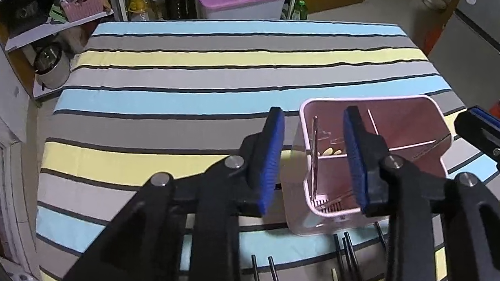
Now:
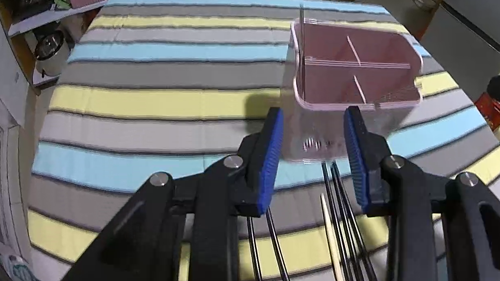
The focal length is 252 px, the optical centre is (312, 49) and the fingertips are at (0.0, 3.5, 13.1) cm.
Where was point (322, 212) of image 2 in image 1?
out of view
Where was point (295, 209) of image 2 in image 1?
out of view
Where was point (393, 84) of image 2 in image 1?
[417, 157]
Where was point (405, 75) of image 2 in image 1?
[429, 149]
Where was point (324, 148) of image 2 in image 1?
[337, 219]
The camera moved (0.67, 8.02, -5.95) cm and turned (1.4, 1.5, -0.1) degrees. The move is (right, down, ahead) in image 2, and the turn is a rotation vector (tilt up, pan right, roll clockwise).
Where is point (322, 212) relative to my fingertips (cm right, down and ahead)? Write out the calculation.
Match in image 1: out of view, so can't triangulate
Depth by eye ≈ 23.9 cm
Right of the camera ≈ 1.1 cm
Down from the camera ≈ 18.3 cm
Offset = (right, down, depth) − fingertips = (1.1, 18.3, 23.9) − (0.0, 3.5, 13.1) = (1.1, 14.8, 10.8) cm
Between the fingers? no
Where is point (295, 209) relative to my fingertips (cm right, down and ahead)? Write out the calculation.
Match in image 1: out of view, so can't triangulate
Depth by eye ≈ 23.5 cm
Right of the camera ≈ -1.8 cm
Down from the camera ≈ 17.6 cm
Offset = (right, down, depth) − fingertips = (-1.8, 17.6, 23.5) − (0.0, 3.5, 13.1) = (-1.8, 14.1, 10.4) cm
Between the fingers? no
